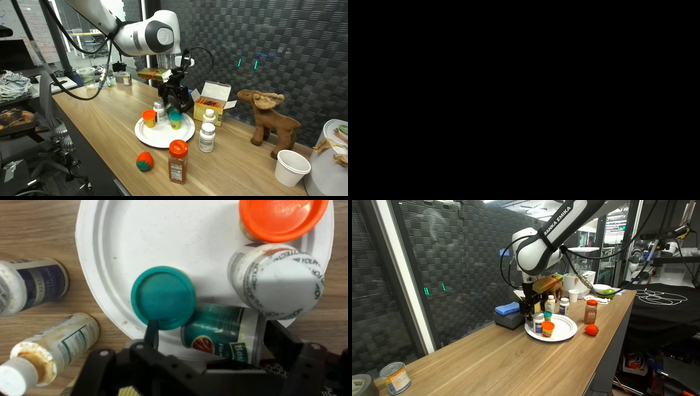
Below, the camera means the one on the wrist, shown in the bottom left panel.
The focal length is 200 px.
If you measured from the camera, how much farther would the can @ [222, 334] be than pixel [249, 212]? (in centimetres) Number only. 3
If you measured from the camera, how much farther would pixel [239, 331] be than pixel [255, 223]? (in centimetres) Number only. 2
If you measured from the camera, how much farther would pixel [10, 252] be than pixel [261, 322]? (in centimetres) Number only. 8
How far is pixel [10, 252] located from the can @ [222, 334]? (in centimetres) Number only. 24
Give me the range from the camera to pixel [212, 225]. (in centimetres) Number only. 18
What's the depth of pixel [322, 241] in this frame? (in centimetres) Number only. 16
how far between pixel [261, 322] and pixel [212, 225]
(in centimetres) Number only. 10
